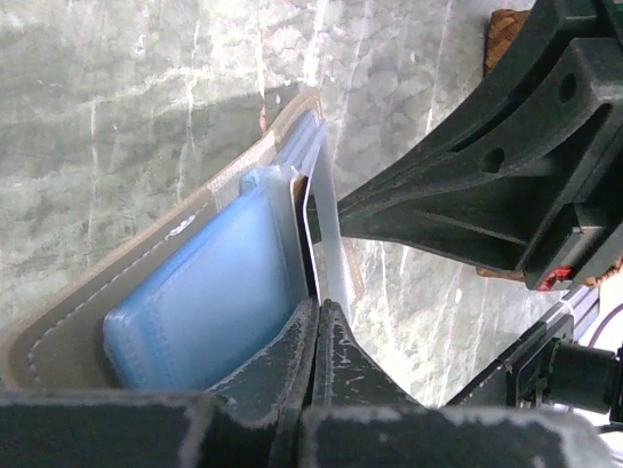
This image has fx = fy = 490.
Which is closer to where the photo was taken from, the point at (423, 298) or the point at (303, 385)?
the point at (303, 385)
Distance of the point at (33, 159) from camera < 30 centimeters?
yes
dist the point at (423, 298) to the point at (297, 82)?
15.6 centimeters
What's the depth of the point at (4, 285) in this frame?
13.1 centimeters
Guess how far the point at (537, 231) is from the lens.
17.4 centimeters
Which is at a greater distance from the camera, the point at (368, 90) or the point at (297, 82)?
the point at (368, 90)
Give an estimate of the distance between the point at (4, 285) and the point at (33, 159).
3.3 centimeters
